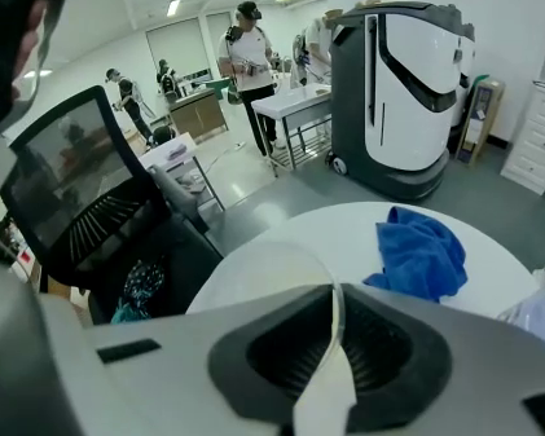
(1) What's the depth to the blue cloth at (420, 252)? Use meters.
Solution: 0.174
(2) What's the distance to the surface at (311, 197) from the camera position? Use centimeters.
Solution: 127.7
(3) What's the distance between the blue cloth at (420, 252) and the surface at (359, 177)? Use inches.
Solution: 43.5
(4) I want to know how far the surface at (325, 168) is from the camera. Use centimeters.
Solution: 142.8
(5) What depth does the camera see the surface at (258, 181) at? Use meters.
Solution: 1.849
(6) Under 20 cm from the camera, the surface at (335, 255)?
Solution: Nope.
